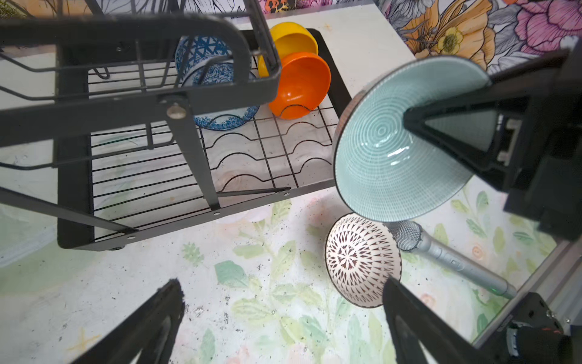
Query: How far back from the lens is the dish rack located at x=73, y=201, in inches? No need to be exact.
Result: 9 in from the camera.
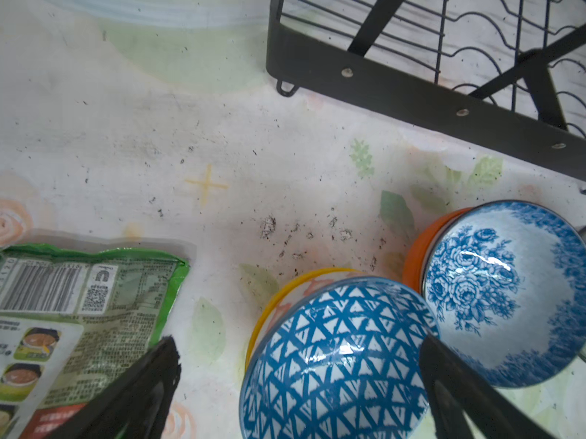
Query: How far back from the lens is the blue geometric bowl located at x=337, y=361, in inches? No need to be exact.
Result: 7 in from the camera.
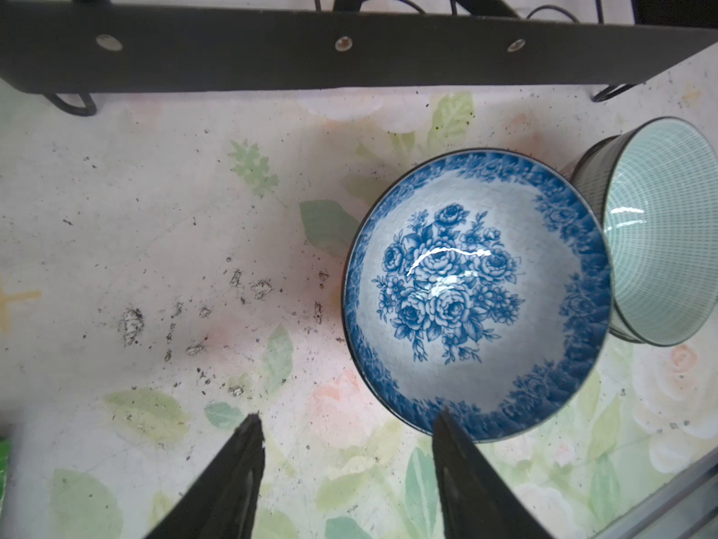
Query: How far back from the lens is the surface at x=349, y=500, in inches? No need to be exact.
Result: 7 in from the camera.
